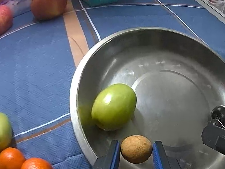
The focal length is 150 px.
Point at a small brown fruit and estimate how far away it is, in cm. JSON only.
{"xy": [136, 149], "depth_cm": 11.3}
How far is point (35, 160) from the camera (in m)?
0.103
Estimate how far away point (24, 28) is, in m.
0.206
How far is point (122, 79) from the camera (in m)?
0.187
